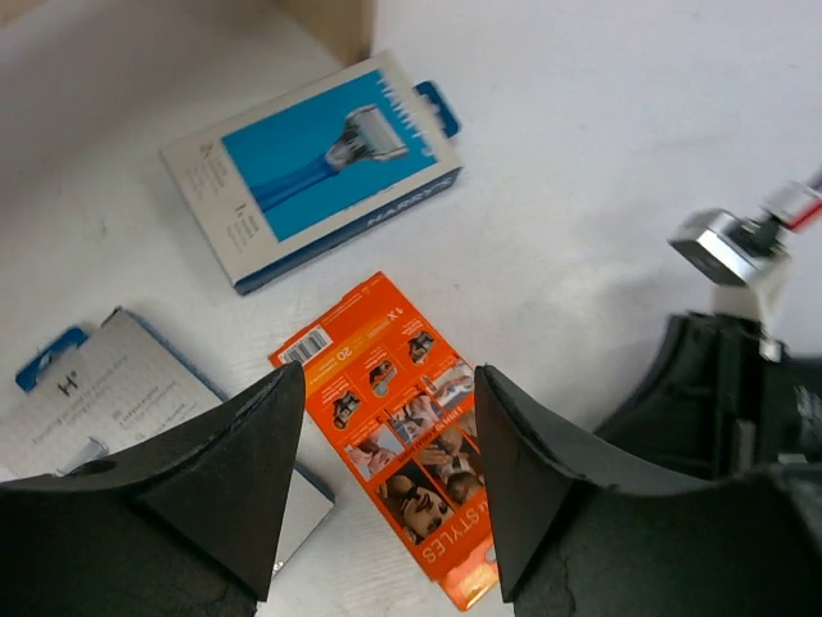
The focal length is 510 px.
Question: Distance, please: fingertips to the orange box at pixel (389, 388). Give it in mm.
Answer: 168 mm

